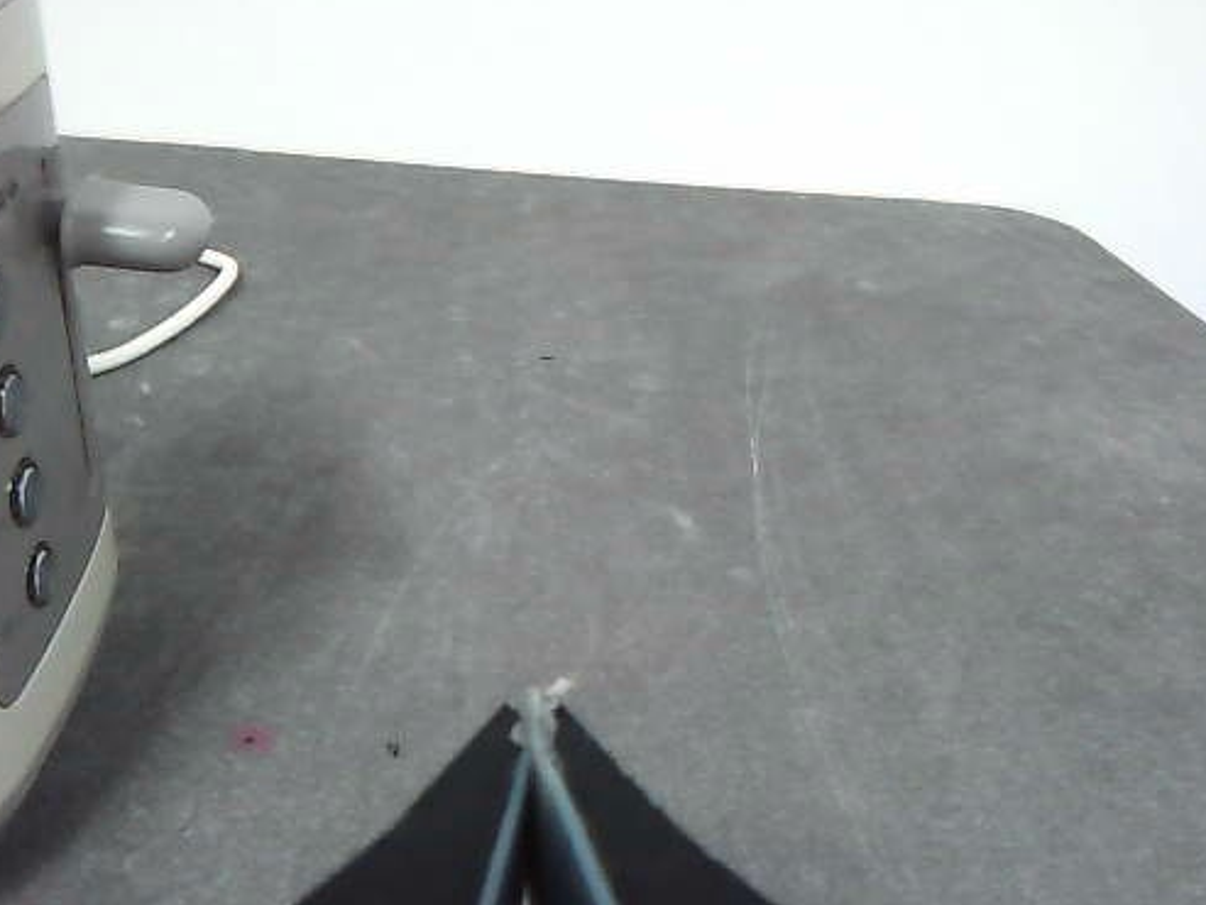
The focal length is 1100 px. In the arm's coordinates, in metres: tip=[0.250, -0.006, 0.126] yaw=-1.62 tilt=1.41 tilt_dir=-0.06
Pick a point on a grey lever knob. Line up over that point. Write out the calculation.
Grey lever knob: pixel (138, 226)
Where the gripper would land: below the picture
Gap right in the picture ≈ -0.093 m
Gap up in the picture ≈ 0.137 m
Picture right, in the arm's axes = (cos(yaw), sin(yaw)) = (cos(-1.62), sin(-1.62)) = (-0.049, -0.999)
Picture up, in the arm's axes = (-sin(yaw), cos(yaw)) = (0.999, -0.049)
Move = gap right × picture right + gap up × picture up = -0.093 × (-0.049, -0.999) + 0.137 × (0.999, -0.049) = (0.141, 0.086) m
Goal = tip + move = (0.250, -0.006) + (0.141, 0.086) = (0.391, 0.080) m
Length of the move = √(0.141² + 0.086²) = 0.165 m
Lined up to begin with (within 0.02 m)? 0.165 ≥ 0.02, so no
